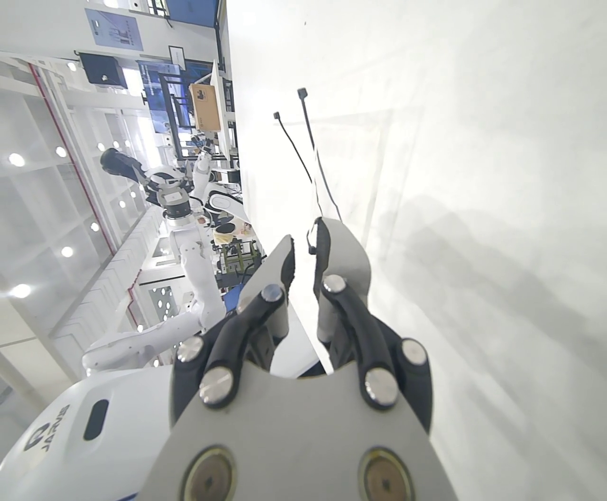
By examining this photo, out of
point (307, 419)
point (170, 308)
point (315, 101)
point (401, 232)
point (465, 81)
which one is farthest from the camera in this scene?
point (170, 308)

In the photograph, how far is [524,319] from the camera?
7.2 centimetres

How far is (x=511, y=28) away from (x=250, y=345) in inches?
5.17

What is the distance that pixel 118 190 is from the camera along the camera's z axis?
467.9 cm

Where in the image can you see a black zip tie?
(312,250)

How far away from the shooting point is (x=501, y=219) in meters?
0.074

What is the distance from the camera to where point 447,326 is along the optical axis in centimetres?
9.9

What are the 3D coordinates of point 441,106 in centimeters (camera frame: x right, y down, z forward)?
(5.2, -5.4, 9.0)

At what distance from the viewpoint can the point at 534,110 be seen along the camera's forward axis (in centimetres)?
6.3

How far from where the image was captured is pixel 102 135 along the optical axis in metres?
4.210

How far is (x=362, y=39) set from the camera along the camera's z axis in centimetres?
12.7

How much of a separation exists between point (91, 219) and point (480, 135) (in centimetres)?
586.0

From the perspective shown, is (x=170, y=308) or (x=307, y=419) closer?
(x=307, y=419)

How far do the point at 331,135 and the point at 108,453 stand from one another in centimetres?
61.0

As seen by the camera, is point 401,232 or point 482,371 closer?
point 482,371

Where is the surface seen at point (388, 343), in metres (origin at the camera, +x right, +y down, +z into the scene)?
(0.024, 0.037, 0.072)

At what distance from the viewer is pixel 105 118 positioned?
4152 mm

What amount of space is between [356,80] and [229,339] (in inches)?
6.37
